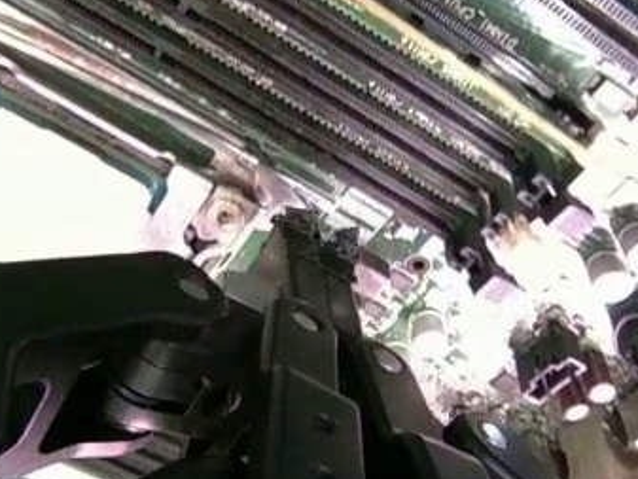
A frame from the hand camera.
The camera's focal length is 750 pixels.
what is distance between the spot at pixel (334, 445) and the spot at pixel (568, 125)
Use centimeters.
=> 7.8 centimeters
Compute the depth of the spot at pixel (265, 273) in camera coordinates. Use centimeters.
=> 15.0 centimeters
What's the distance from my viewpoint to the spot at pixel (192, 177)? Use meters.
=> 0.157 meters
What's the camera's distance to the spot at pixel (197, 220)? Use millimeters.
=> 164 millimeters
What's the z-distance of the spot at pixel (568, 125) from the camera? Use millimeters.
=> 137 millimeters
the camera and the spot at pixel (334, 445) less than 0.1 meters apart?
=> Yes
